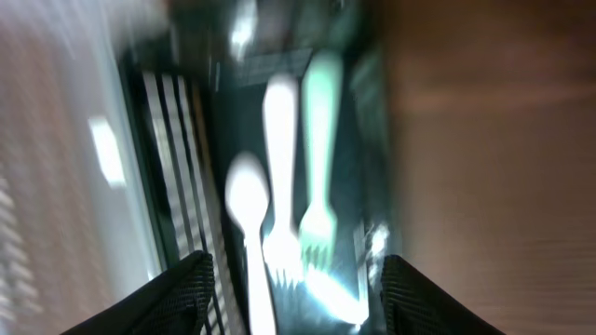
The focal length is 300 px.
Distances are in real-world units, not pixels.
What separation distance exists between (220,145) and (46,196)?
176 mm

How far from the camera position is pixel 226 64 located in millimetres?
223

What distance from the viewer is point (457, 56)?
0.20 meters

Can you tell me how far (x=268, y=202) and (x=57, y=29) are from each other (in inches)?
8.60

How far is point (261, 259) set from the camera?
0.25 meters

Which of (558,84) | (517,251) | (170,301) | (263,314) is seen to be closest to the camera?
(170,301)

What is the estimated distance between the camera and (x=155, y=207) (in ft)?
0.83

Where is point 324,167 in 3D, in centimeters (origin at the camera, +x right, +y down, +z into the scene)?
(2.2, 0.1, 22.7)

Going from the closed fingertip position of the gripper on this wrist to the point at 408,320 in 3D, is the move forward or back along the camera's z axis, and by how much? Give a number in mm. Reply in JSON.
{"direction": "back", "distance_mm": 21}

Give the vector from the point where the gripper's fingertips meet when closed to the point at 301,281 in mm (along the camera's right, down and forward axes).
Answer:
(5, 59, 151)

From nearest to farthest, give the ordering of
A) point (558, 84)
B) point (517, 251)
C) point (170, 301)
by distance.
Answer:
1. point (170, 301)
2. point (558, 84)
3. point (517, 251)

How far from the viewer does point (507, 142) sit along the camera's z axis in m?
0.21

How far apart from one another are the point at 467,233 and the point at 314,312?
0.14m

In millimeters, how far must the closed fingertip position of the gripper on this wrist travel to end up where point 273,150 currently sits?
143

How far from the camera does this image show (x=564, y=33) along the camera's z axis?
0.19 metres

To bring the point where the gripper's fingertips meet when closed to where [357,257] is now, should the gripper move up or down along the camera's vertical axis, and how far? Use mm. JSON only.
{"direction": "down", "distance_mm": 36}

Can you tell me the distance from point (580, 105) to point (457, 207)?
102 millimetres

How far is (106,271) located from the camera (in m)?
0.27

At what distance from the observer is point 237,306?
0.853ft

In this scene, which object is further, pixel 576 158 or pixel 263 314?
pixel 263 314

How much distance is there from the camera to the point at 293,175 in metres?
0.23

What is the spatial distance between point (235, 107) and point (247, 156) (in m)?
0.04

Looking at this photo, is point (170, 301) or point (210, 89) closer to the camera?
point (170, 301)

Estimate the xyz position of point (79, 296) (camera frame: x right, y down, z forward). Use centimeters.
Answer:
(-20.5, 12.4, 28.4)

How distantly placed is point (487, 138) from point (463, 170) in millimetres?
27

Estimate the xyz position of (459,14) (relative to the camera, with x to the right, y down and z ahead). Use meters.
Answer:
(0.110, -0.101, 0.200)
